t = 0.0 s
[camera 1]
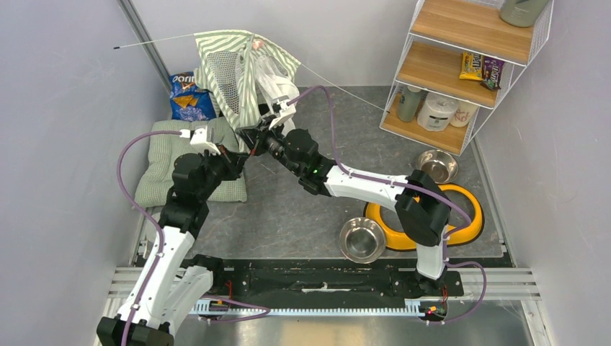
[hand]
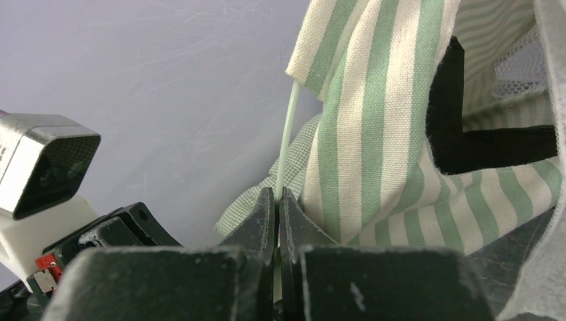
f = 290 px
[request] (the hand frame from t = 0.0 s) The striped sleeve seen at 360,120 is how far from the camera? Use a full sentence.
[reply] The range from the camera to the striped sleeve seen at 360,120 is 122 millimetres.
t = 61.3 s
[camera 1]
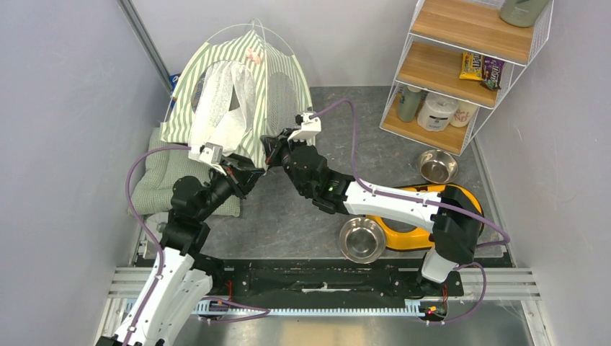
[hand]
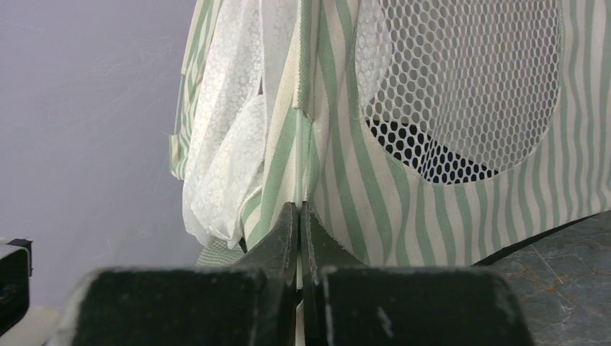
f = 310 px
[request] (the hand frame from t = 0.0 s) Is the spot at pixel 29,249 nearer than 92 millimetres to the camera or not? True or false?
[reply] false
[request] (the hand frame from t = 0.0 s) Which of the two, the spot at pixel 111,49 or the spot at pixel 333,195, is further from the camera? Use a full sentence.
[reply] For the spot at pixel 111,49 versus the spot at pixel 333,195, the deeper object is the spot at pixel 111,49.
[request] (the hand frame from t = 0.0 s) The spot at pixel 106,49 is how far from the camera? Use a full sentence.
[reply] In camera coordinates, the spot at pixel 106,49 has a depth of 418 millimetres.
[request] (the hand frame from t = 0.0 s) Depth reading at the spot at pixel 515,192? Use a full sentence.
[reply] Relative to the camera, the spot at pixel 515,192 sits at a depth of 163 millimetres.
